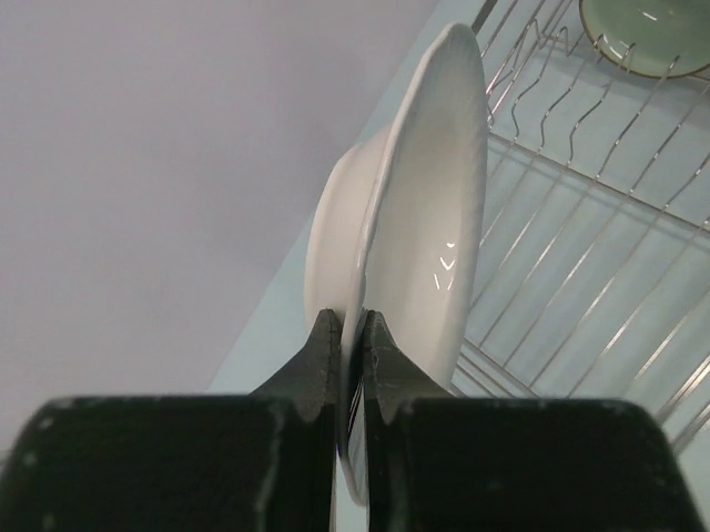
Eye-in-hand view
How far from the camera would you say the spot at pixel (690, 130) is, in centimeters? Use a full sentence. Relative to the camera, the spot at pixel (690, 130) sits at a depth of 37.2 cm.
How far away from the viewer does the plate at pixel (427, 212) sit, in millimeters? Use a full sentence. Measured from the camera, the plate at pixel (427, 212) is 228 mm away.
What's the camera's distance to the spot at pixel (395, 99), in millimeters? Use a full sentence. The spot at pixel (395, 99) is at a depth of 561 mm.
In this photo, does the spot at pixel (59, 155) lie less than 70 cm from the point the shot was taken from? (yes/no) Yes.
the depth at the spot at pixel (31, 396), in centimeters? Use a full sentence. The range from the camera to the spot at pixel (31, 396) is 49.5 cm.
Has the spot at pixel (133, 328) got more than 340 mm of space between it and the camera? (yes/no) Yes.
